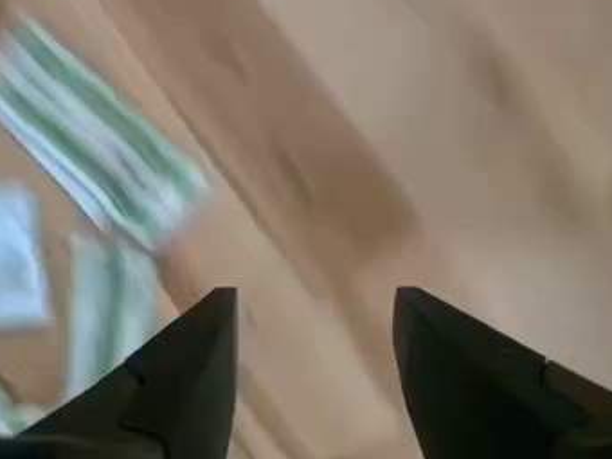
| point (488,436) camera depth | 72 mm |
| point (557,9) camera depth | 153 mm |
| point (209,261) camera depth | 195 mm |
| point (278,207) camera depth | 185 mm |
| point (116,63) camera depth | 189 mm |
